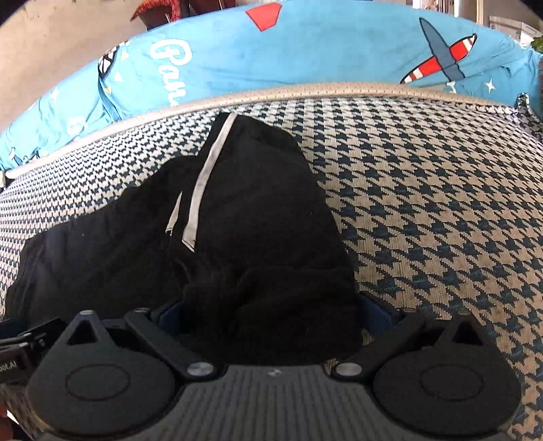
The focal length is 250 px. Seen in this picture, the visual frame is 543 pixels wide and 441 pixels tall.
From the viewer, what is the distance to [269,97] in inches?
13.93

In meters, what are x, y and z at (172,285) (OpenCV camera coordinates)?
(-0.075, 0.037, 0.174)

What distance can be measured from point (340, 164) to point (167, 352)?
8.76 inches

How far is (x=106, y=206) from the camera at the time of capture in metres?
0.249

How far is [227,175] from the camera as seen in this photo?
18.4 cm

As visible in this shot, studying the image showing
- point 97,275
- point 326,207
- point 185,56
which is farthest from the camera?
point 185,56

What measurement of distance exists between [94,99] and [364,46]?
54.5 centimetres

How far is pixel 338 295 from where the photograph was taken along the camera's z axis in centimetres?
12.6

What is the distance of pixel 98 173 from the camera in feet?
1.043

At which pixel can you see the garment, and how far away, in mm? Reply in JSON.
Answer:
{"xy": [258, 221], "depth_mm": 165}

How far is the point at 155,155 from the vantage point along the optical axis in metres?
0.305

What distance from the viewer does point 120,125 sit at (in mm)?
404

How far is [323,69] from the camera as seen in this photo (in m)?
0.341

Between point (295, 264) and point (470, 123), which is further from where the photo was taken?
point (470, 123)

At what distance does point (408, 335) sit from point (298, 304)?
0.214ft

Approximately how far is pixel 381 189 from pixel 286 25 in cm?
32.4

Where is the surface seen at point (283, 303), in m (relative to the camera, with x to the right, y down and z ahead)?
(0.005, 0.035, 0.127)

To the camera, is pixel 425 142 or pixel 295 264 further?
pixel 425 142
